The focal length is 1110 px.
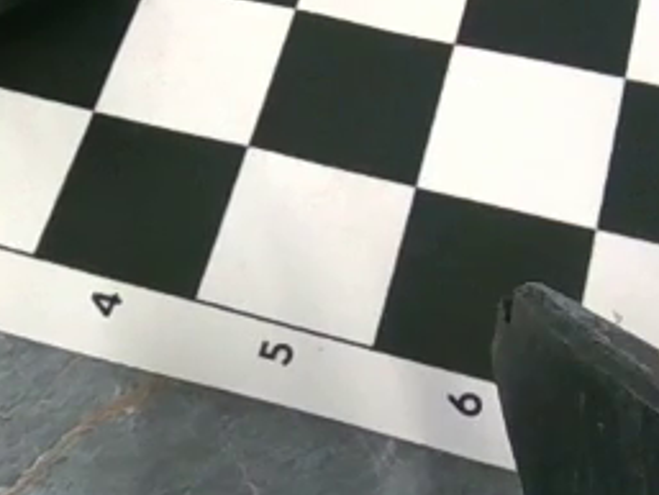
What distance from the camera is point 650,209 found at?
23.4 cm

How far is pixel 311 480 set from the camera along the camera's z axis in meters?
0.213

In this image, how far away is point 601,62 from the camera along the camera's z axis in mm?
248

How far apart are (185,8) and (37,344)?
3.43 inches

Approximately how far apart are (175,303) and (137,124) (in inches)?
1.74

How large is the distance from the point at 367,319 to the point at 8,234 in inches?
3.09

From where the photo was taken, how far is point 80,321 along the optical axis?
0.739ft

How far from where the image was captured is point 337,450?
8.48 inches

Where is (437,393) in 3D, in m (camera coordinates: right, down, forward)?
(0.020, 0.028, 0.218)

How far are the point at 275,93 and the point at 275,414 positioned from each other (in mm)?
72

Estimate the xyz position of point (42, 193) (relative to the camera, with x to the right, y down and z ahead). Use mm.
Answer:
(-63, -12, 238)

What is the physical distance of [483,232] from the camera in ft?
0.762

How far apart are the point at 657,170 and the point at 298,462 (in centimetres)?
9.5

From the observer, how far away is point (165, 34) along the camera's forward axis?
25.4cm

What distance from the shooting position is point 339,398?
218mm

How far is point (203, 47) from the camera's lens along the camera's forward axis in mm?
252

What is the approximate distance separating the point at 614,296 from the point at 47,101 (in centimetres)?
12.9

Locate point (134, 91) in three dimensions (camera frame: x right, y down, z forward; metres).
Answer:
(-0.045, -0.036, 0.248)
